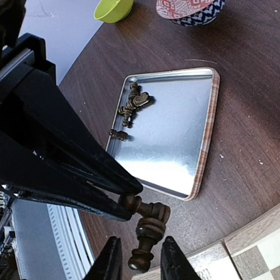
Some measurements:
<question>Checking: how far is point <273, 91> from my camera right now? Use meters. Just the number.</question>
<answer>0.186</answer>
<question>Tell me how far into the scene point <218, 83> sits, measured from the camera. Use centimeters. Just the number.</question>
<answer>22.9</answer>
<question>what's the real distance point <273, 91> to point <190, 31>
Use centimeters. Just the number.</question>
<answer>17.0</answer>
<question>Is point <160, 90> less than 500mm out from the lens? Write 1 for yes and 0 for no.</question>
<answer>1</answer>
